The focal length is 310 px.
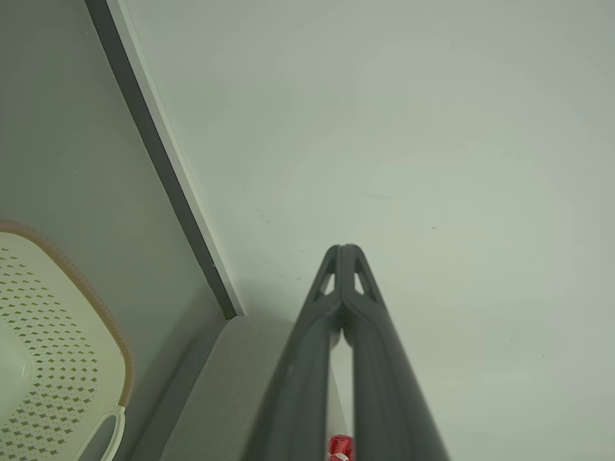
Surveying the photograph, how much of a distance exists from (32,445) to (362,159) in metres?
0.680

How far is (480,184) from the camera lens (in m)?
0.609

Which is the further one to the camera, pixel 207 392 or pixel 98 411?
pixel 207 392

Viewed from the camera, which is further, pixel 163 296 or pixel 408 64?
pixel 163 296

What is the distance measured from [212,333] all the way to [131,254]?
327 millimetres

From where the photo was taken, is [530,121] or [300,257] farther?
[300,257]

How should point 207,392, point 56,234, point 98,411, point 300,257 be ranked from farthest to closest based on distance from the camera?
point 300,257 > point 207,392 > point 56,234 > point 98,411

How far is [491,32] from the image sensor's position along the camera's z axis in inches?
19.04

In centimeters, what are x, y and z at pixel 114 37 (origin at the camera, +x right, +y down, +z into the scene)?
(-34.5, -34.9, 59.1)

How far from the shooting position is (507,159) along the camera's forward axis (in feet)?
1.882

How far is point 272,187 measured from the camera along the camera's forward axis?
693 mm

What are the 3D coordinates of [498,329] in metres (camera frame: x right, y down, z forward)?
(0.532, 0.274, 0.786)

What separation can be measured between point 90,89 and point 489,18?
2.318ft

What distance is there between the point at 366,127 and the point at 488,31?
0.252 metres

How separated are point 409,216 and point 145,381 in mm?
674

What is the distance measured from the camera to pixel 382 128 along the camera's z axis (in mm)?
592

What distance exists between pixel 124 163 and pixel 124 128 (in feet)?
0.238

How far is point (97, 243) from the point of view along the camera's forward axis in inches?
23.60

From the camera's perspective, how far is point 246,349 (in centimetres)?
73.4

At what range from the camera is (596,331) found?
2.356ft

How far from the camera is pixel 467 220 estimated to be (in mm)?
652

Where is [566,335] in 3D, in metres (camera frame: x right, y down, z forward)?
(0.700, 0.282, 0.734)

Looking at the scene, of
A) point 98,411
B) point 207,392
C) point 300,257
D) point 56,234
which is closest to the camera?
point 98,411
